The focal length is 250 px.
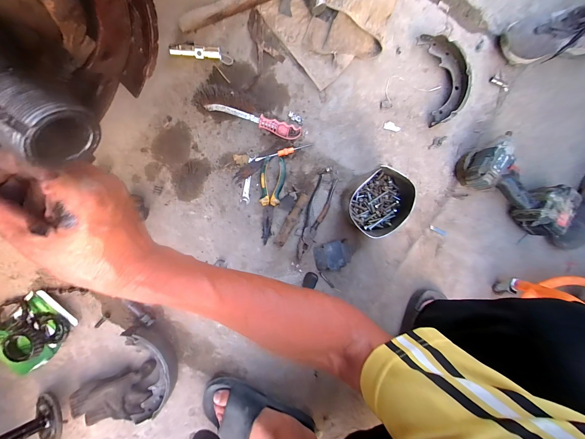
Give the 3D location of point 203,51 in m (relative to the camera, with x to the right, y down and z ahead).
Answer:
(-0.184, -0.348, 0.517)

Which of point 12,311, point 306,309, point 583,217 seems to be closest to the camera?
point 306,309

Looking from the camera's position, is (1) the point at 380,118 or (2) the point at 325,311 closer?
(2) the point at 325,311

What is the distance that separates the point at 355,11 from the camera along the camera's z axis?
51.9cm

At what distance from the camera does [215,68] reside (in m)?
0.548

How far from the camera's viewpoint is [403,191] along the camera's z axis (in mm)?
538

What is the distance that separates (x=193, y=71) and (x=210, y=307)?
20.58 inches

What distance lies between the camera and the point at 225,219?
1.849 ft

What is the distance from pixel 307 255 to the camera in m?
0.579

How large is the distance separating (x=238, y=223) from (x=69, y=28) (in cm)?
41.7

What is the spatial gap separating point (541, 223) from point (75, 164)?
0.815m

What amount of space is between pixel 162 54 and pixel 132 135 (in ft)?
0.582

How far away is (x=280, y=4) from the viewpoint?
0.544 metres

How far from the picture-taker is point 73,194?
0.172m

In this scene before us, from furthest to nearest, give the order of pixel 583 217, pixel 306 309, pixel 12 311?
pixel 583 217, pixel 12 311, pixel 306 309

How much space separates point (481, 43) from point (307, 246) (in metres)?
0.648

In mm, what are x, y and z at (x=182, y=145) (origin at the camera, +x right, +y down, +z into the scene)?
(-240, -162, 546)

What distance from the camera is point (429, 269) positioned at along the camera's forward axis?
2.003 feet

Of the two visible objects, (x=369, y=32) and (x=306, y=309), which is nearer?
(x=306, y=309)

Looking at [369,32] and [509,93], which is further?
[509,93]

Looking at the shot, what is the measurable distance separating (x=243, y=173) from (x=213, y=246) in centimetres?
17.9

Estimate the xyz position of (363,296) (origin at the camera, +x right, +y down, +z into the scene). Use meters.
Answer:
(0.171, 0.184, 0.599)

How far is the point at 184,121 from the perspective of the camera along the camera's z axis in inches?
21.44
